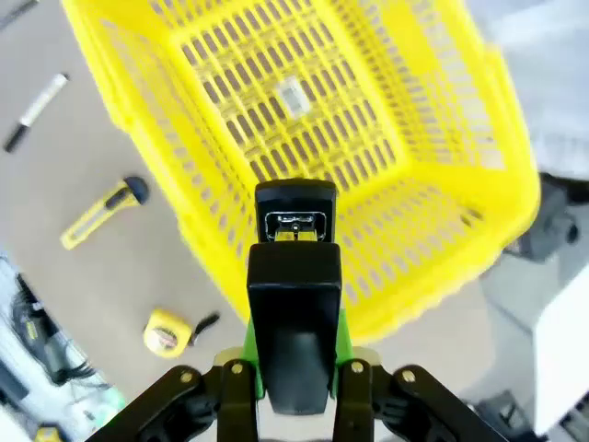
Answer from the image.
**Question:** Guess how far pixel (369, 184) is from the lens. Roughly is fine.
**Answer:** I'd say 40 centimeters.

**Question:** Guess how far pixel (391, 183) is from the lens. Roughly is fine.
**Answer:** I'd say 39 centimeters.

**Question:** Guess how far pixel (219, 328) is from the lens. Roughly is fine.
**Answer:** I'd say 43 centimeters.

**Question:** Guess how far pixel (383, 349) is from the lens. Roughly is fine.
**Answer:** I'd say 48 centimeters.

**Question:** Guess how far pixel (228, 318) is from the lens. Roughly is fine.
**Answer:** I'd say 43 centimeters.

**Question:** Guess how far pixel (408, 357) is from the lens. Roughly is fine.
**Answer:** I'd say 49 centimeters.

